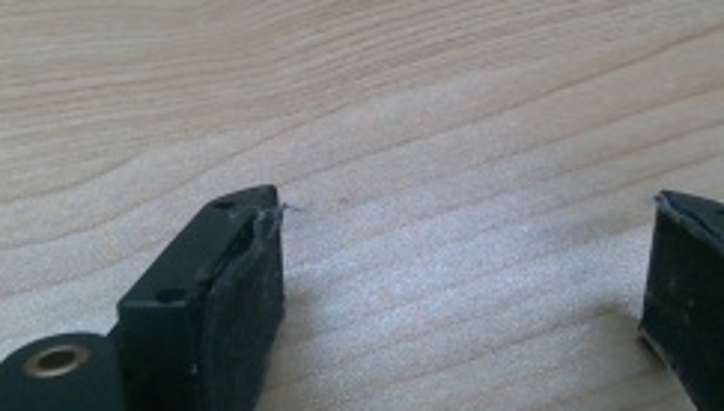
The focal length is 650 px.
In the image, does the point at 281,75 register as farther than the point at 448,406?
Yes

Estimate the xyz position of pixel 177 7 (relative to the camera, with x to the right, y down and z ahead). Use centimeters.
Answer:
(-4.1, -4.4, 14.5)

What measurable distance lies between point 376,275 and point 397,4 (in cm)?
6.6

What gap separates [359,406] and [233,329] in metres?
0.03

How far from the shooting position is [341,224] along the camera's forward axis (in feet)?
0.39

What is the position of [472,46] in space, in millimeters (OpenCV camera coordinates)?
(24, -34, 137)

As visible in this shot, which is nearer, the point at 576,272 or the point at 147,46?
the point at 576,272

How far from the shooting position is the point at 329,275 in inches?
4.43

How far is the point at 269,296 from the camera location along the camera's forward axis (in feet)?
0.29

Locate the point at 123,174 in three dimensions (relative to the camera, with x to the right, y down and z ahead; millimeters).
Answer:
(-44, -6, 124)

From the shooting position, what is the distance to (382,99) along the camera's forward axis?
5.16 inches

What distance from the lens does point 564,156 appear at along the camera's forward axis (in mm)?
123

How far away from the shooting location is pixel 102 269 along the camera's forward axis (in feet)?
0.38

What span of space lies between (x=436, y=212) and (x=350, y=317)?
2.5cm

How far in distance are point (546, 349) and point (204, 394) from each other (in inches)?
2.33

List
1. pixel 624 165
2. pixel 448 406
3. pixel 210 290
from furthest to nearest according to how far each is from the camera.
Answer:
pixel 624 165 > pixel 448 406 > pixel 210 290

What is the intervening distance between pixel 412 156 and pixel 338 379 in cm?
4.5

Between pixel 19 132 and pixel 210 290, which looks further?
pixel 19 132

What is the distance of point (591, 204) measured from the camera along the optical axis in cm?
11.8

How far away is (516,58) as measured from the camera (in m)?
0.14

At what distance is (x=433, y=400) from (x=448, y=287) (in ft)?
0.06

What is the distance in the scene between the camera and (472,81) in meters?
0.13

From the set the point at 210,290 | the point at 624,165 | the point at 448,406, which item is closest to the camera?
the point at 210,290
